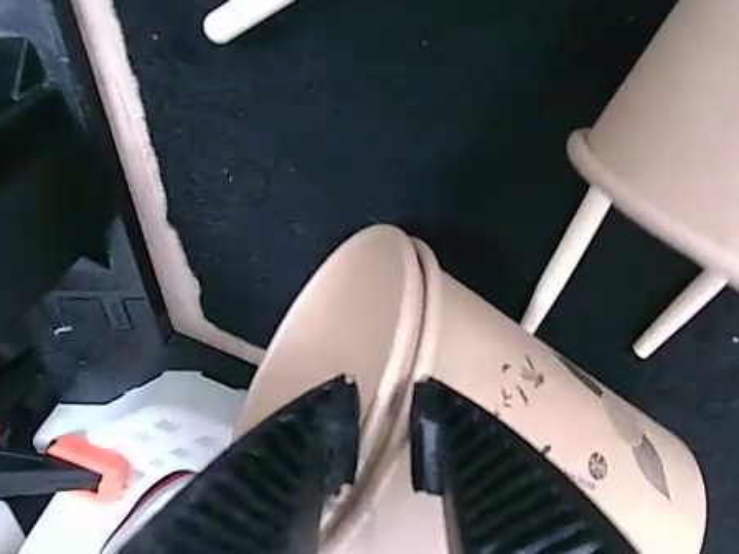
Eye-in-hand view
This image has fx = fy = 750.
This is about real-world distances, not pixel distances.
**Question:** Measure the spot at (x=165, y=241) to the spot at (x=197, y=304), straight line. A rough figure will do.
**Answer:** around 2 centimeters

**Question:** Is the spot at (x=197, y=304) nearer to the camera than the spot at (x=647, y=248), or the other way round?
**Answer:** the spot at (x=647, y=248)

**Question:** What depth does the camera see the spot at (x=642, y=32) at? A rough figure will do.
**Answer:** around 14 centimeters

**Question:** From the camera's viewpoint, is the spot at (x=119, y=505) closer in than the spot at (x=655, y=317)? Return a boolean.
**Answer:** false

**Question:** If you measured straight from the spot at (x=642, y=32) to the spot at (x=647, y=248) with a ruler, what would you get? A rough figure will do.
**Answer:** around 5 centimeters

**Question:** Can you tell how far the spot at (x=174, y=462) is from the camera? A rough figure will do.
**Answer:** around 20 centimeters

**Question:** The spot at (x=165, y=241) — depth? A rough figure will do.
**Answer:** around 18 centimeters

